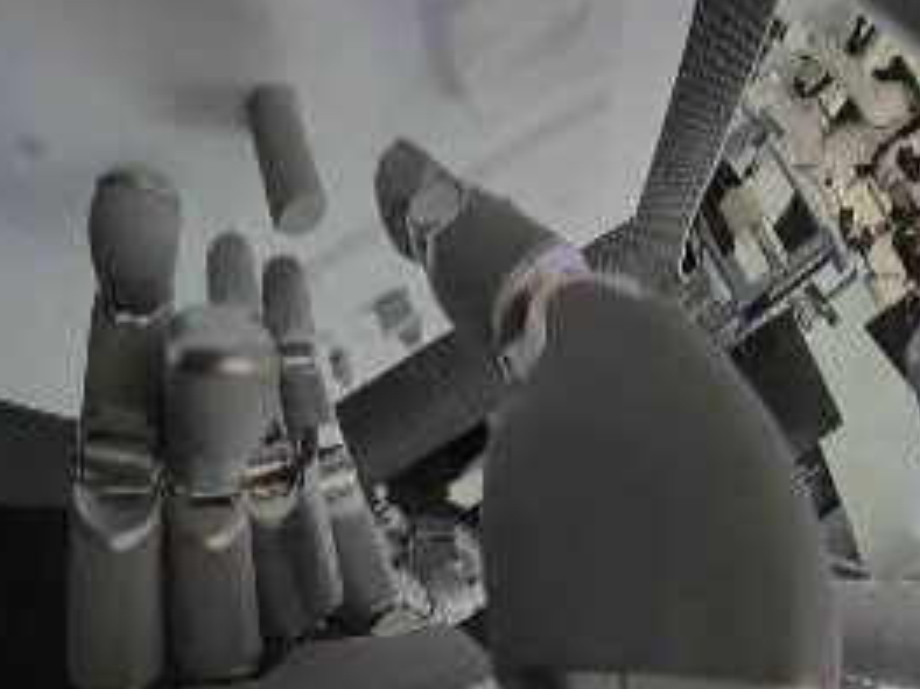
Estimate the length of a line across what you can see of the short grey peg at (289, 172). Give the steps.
Physical size ≈ 4.2 cm
Endpoints: (266, 85), (305, 233)
Apparent size = √((305 − 266)² + (233 − 85)²) = 153 px
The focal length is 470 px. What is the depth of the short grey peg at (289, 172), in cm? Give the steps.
Depth = focal length × physical size / apparent size = 470 × 4.2 / 153 = 12.9 cm
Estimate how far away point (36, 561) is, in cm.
28.9
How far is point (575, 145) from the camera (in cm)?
24.0
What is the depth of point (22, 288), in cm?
14.0
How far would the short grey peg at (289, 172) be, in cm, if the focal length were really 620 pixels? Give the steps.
Depth = focal length × physical size / apparent size = 620 × 4.2 / 153 = 17.0 cm
